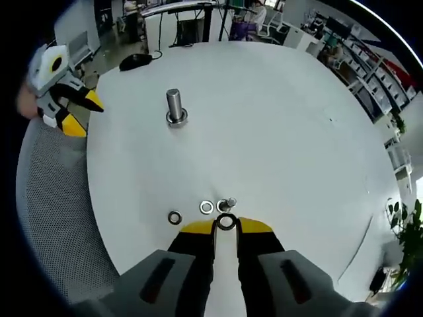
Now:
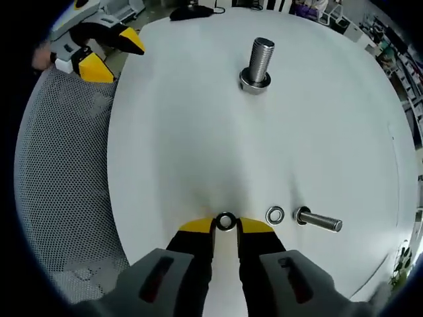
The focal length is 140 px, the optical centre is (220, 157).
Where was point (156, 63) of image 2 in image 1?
[113, 115]
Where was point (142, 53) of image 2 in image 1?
[102, 110]
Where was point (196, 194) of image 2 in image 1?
[150, 202]
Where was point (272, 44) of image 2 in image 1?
[178, 91]
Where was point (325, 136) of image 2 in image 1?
[239, 141]
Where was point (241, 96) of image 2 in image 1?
[169, 132]
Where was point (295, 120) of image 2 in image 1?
[210, 138]
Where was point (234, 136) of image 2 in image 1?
[167, 159]
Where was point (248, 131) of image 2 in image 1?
[176, 154]
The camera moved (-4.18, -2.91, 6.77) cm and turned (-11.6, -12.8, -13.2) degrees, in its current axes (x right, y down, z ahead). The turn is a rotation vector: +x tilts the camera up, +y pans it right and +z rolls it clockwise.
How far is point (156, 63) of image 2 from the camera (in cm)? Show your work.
Same point in image 1: (113, 115)
Lens distortion: too large to triangulate
Estimated depth ≈ 16.9 cm
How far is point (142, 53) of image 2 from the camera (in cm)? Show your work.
Same point in image 1: (102, 110)
Lens distortion: too large to triangulate
Estimated depth ≈ 11.4 cm
